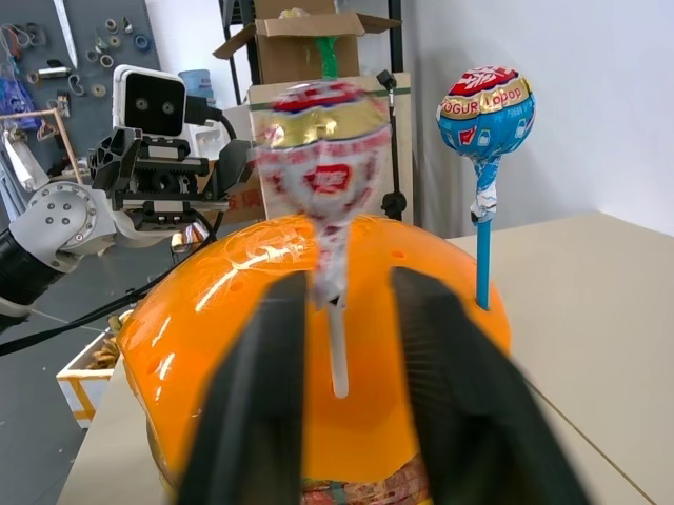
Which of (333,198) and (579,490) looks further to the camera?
(333,198)

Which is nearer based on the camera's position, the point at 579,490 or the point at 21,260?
the point at 579,490

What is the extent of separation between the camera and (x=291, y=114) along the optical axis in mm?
86

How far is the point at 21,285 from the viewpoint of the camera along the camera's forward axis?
0.306 meters

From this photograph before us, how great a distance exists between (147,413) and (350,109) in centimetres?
10.7

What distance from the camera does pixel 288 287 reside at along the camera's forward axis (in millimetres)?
87

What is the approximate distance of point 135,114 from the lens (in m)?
0.269

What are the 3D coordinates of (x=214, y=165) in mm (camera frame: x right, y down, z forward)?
(-82, -61, 289)

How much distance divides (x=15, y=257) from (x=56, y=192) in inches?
2.23

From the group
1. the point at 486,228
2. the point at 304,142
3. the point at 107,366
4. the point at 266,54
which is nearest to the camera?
the point at 304,142

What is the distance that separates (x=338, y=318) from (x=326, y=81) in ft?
0.173

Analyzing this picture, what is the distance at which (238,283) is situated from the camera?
0.146 meters

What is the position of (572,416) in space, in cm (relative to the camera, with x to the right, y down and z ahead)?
(19.7, 13.5, 33.3)

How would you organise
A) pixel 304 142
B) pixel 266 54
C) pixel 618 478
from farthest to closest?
1. pixel 266 54
2. pixel 618 478
3. pixel 304 142

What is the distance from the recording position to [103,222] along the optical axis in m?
0.305

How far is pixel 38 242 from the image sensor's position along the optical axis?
0.300 metres

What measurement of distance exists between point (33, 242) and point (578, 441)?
43.7 cm

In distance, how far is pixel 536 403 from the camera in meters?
0.063

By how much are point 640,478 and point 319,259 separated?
0.326 m

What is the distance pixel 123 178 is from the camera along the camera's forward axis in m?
0.250

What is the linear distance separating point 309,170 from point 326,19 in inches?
44.17

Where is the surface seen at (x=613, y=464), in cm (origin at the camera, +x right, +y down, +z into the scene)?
(20.3, 15.4, 29.2)

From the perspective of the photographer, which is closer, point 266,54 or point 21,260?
point 21,260
